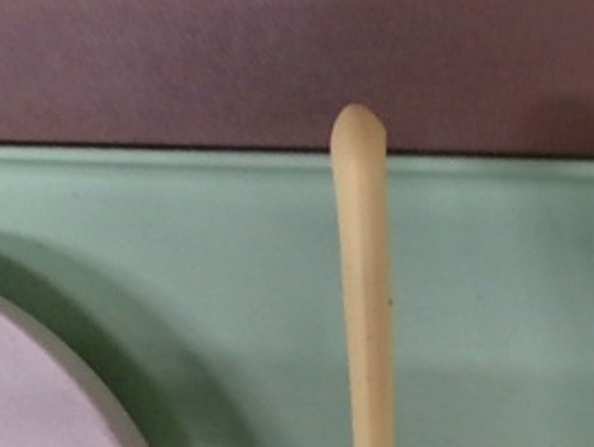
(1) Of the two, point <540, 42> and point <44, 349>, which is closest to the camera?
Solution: point <540, 42>
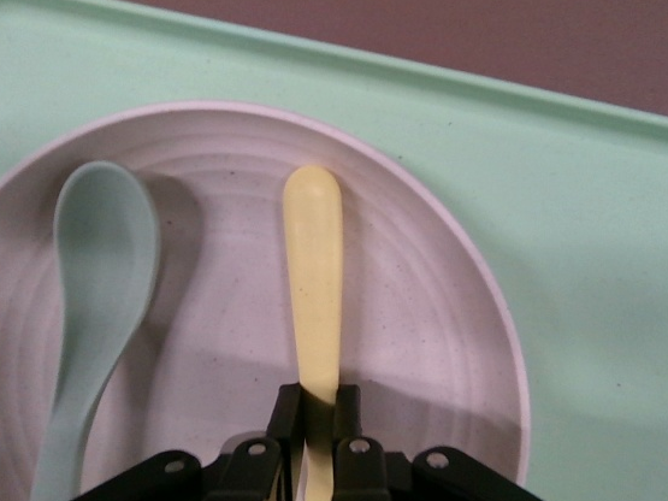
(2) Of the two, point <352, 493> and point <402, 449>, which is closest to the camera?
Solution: point <352, 493>
